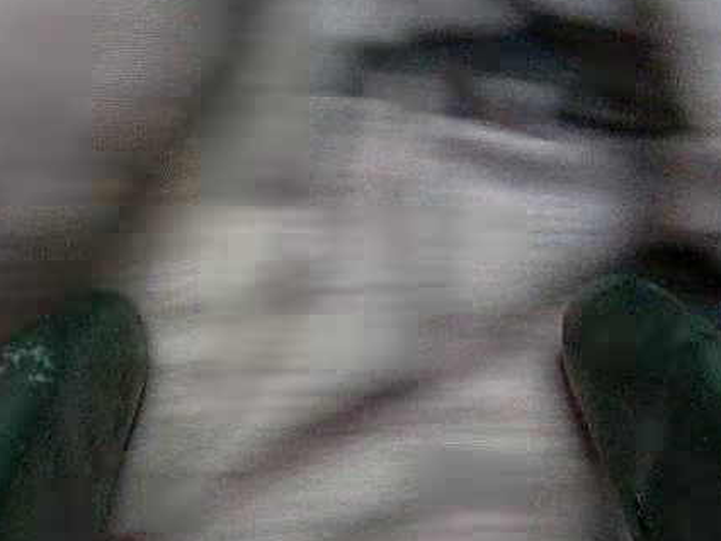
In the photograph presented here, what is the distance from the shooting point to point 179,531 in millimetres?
88

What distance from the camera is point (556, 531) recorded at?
92mm

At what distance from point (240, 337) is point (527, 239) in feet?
0.148

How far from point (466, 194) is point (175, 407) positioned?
0.173ft

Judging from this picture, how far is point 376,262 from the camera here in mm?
101

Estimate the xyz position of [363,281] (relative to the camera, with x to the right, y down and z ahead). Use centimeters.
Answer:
(0.0, 0.2, 9.9)

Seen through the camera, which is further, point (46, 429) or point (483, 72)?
point (483, 72)

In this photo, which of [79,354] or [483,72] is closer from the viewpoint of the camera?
[79,354]

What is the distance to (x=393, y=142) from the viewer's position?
10.8cm

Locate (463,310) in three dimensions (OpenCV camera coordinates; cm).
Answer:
(1.5, 0.6, 10.1)

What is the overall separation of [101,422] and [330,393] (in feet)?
0.097

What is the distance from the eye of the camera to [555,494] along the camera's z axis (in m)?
0.094

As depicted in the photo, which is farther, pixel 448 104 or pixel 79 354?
pixel 448 104

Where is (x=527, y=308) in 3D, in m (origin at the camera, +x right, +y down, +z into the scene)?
(0.025, 0.006, 0.105)

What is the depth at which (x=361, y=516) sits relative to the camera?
89mm

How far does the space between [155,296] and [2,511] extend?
4.7cm

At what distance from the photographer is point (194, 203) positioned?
106 mm

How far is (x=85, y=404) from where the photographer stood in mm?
73

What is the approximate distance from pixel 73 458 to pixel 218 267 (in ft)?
0.126

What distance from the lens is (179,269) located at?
10.3cm

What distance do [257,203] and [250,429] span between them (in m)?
0.034
